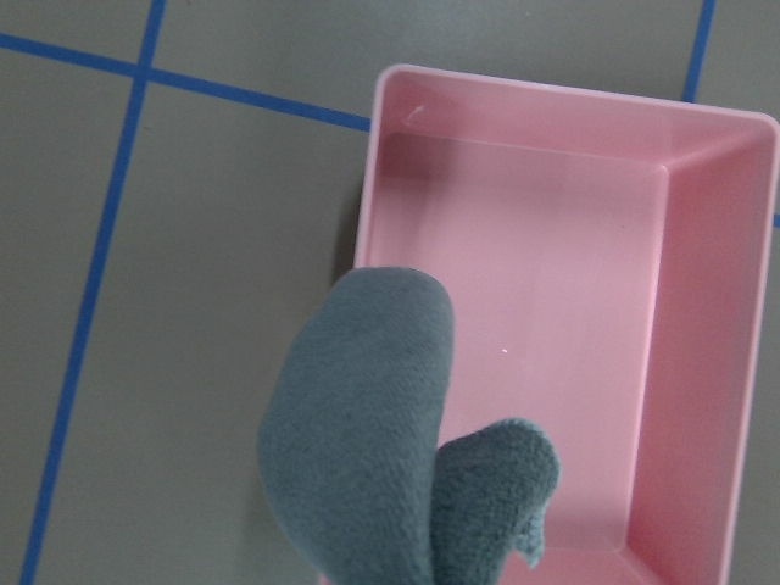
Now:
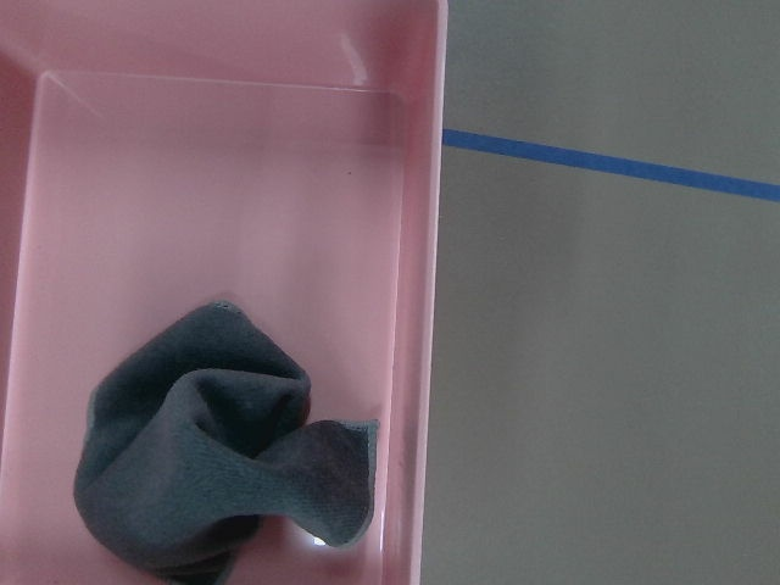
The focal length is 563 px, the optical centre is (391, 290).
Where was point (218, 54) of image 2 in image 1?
[551, 134]
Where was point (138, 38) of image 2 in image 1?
[499, 120]
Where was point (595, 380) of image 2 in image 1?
out of view
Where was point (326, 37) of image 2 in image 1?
[651, 134]
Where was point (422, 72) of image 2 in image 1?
[723, 169]
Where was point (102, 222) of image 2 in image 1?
[434, 255]
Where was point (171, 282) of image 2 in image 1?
[484, 305]
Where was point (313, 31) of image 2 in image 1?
[646, 131]
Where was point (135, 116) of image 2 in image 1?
[462, 171]
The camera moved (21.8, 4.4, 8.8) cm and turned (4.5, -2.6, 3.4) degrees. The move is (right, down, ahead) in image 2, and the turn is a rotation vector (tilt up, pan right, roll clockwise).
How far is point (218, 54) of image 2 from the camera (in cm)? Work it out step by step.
Same point in image 1: (551, 134)
Lens distortion: small
Without the rotation = (551, 134) rotated by (-4.5, 2.6, -3.4) degrees = (567, 169)
Shift in x = 567 - 218 = 349 px
Pixels from centre = 567 - 391 = 176 px
Depth = (focal length · move right - pixels from centre · move ahead) / shift = (563 · 21.8 - 176 · 8.8) / 349 = (12273.4 - 1548.8) / 349 = 10724.6 / 349 = 30.7 cm
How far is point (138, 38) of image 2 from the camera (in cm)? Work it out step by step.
Same point in image 1: (499, 120)
Lens distortion: small
Without the rotation = (499, 120) rotated by (-4.5, 2.6, -3.4) degrees = (514, 159)
Shift in x = 514 - 138 = 376 px
Pixels from centre = 514 - 391 = 123 px
Depth = (focal length · move right - pixels from centre · move ahead) / shift = (563 · 21.8 - 123 · 8.8) / 376 = (12273.4 - 1082.4) / 376 = 11191 / 376 = 29.8 cm
